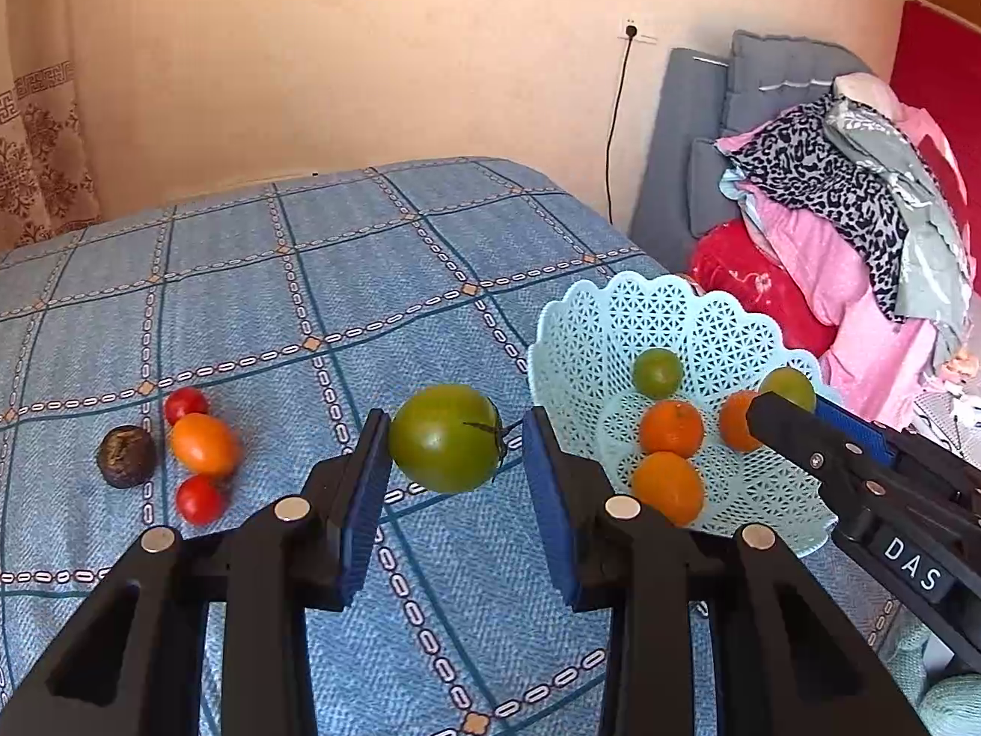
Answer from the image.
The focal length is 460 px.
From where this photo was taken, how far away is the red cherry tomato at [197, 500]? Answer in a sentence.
From the lens, the red cherry tomato at [197, 500] is about 0.192 metres away.
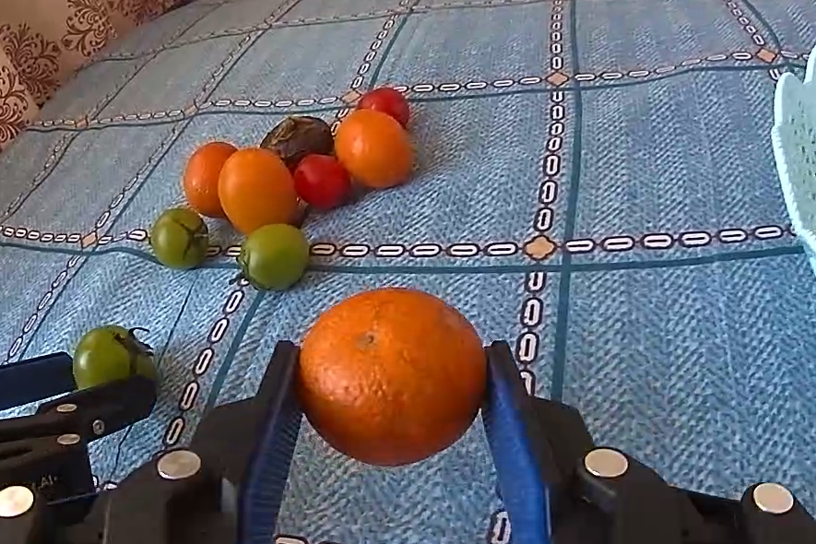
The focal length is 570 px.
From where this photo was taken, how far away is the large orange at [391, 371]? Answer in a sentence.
From the lens, the large orange at [391, 371] is about 0.101 metres away.
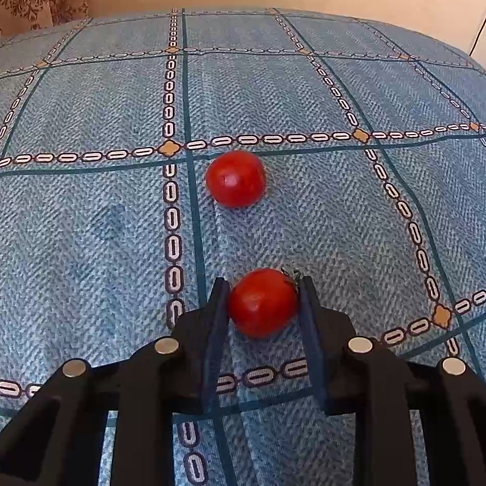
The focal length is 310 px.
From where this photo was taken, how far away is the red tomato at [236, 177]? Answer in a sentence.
From the lens, the red tomato at [236, 177] is about 0.143 metres away.
